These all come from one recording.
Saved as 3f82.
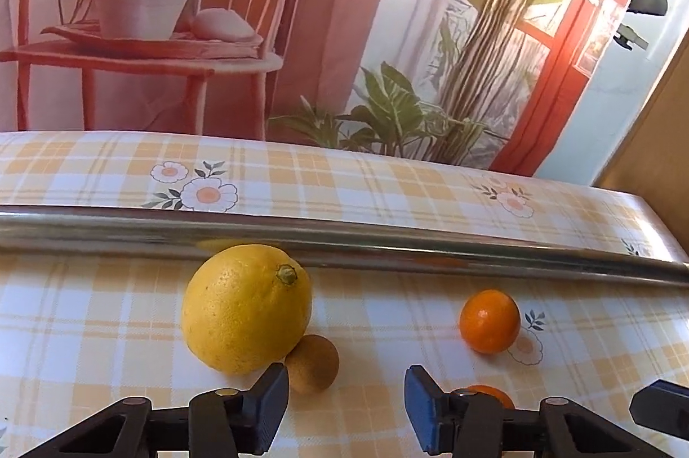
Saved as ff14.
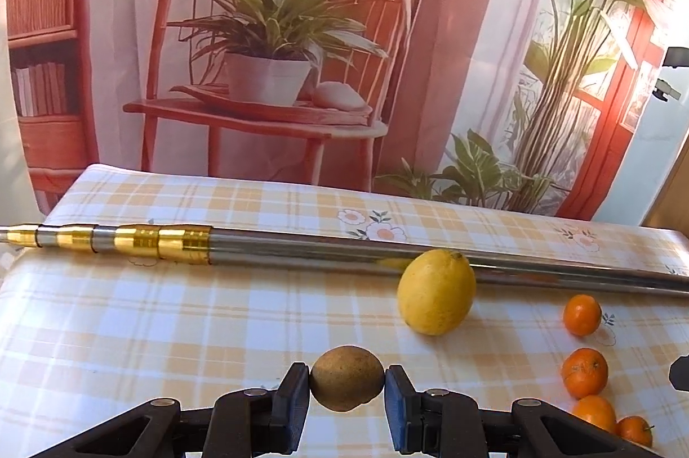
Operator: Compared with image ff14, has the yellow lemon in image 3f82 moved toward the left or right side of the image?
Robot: left
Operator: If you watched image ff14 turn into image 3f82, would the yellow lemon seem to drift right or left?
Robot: left
